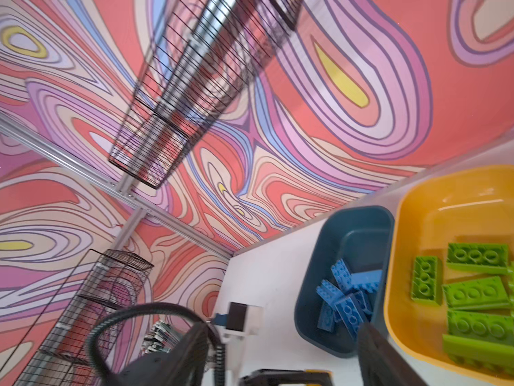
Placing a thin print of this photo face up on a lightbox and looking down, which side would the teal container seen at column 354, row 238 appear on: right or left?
right
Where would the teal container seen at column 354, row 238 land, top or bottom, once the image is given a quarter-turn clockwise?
bottom
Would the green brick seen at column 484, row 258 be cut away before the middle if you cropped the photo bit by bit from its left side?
no
